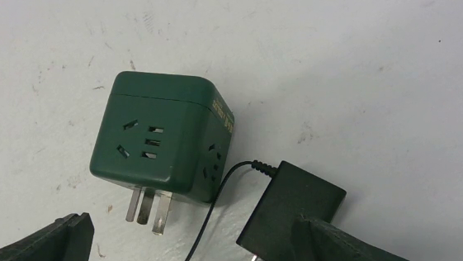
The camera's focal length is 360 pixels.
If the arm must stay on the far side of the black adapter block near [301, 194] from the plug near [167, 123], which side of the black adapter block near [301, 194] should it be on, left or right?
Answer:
Right
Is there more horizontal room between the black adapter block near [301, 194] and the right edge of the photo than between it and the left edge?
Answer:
No
